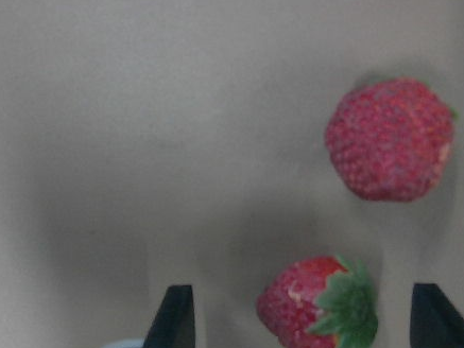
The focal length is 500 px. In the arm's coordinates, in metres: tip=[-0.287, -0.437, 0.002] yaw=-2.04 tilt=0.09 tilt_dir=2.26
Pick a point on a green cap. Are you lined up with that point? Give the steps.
Green cap: at (349, 306)
Where the gripper would land: (303, 310)
Gap right in the picture ~ 0.012 m
Gap up in the picture ~ 0.013 m
Picture right, in the arm's axes = (cos(yaw), sin(yaw)) = (cos(-2.04), sin(-2.04)) = (-0.452, -0.892)
Picture up, in the arm's axes = (-sin(yaw), cos(yaw)) = (0.892, -0.452)
Move = gap right * picture right + gap up * picture up = 0.012 * (-0.452, -0.892) + 0.013 * (0.892, -0.452) = (0.006, -0.017) m
New position = tip + move = (-0.287, -0.437) + (0.006, -0.017) = (-0.281, -0.454) m
Length of the move = sqrt(0.006**2 + (-0.017)**2) = 0.018 m
Lined up (within 0.02 m)? 0.018 < 0.02, so yes
